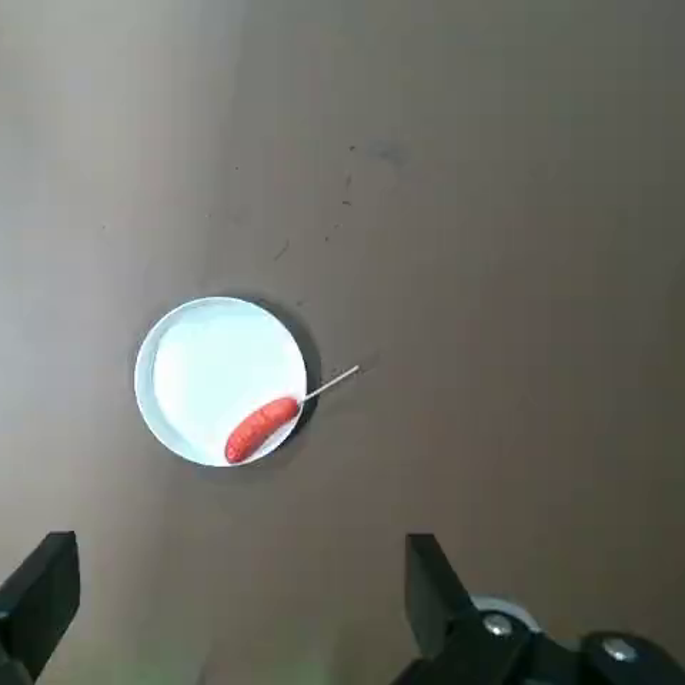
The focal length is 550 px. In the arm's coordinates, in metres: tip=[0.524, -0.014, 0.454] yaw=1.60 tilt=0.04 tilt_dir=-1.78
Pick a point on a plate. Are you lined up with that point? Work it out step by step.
Plate: pixel (219, 357)
Spot straight below the gripper: (284, 352)
Gap right in the picture ≈ -0.069 m
Gap up in the picture ≈ -0.006 m
Picture right, in the arm's axes = (cos(yaw), sin(yaw)) = (cos(1.60), sin(1.60)) = (-0.029, 1.000)
Picture up, in the arm's axes = (-sin(yaw), cos(yaw)) = (-1.000, -0.029)
Move = gap right × picture right + gap up × picture up = -0.069 × (-0.029, 1.000) + (-0.006) × (-1.000, -0.029) = (0.008, -0.069) m
New position = tip + move = (0.524, -0.014) + (0.008, -0.069) = (0.532, -0.083) m
Distance to move = √(0.008² + (-0.069)²) = 0.069 m
Lined up (within 0.02 m)? 0.069 ≥ 0.02, so no
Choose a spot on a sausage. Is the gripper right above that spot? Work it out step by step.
Sausage: pixel (278, 413)
Spot straight below the gripper: (284, 352)
Gap right in the picture ≈ -0.005 m
Gap up in the picture ≈ -0.062 m
Picture right, in the arm's axes = (cos(yaw), sin(yaw)) = (cos(1.60), sin(1.60)) = (-0.029, 1.000)
Picture up, in the arm's axes = (-sin(yaw), cos(yaw)) = (-1.000, -0.029)
Move = gap right × picture right + gap up × picture up = -0.005 × (-0.029, 1.000) + (-0.062) × (-1.000, -0.029) = (0.062, -0.003) m
New position = tip + move = (0.524, -0.014) + (0.062, -0.003) = (0.586, -0.017) m
Distance to move = √(0.062² + (-0.003)²) = 0.062 m
Lined up (within 0.02 m)? 0.062 ≥ 0.02, so no
